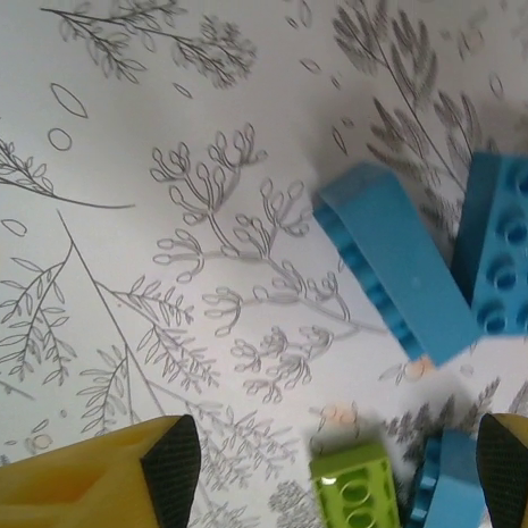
Query: If the long blue brick at x=395, y=277 were slid sideways to the farther side edge of the photo, which edge would it reach, right or left?
Result: left
Query: A vertical partition drawn in the image halfway between the long blue brick at x=395, y=277 and the studded blue brick at x=525, y=244 splits the picture in two. Which part holds the studded blue brick at x=525, y=244: left or right?
Result: right
Query: From the point of view of a person staring straight into this camera, is the lime brick at x=354, y=499 toward their left or right?
Result: left
Query: Would the lime brick at x=354, y=499 be in the half of this photo touching the neighbouring image if the neighbour went on the right?
Result: yes
